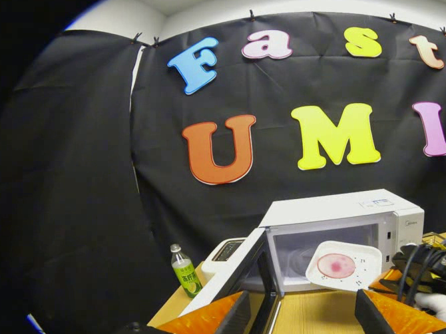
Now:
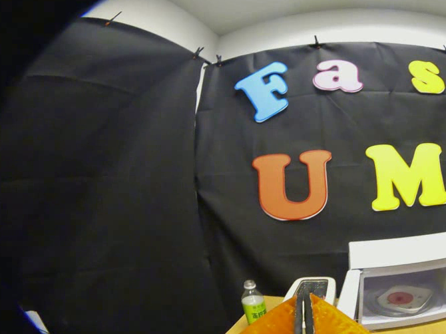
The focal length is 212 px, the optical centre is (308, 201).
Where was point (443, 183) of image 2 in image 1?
[372, 142]
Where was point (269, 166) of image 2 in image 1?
[197, 134]
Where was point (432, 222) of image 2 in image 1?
[362, 180]
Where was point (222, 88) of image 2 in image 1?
[157, 67]
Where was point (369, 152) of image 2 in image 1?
[294, 113]
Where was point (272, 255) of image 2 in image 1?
[206, 219]
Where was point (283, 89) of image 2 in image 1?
[213, 61]
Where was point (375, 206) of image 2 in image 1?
[301, 165]
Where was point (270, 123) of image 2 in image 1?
[199, 94]
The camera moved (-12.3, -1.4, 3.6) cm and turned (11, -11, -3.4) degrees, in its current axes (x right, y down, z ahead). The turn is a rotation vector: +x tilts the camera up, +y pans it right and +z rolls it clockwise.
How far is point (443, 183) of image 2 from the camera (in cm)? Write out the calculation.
In image 1: (372, 142)
Lens distortion: too large to triangulate
Depth by eye ≈ 74.2 cm
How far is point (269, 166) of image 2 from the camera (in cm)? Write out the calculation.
In image 1: (197, 134)
Lens distortion: too large to triangulate
Depth by eye ≈ 78.7 cm
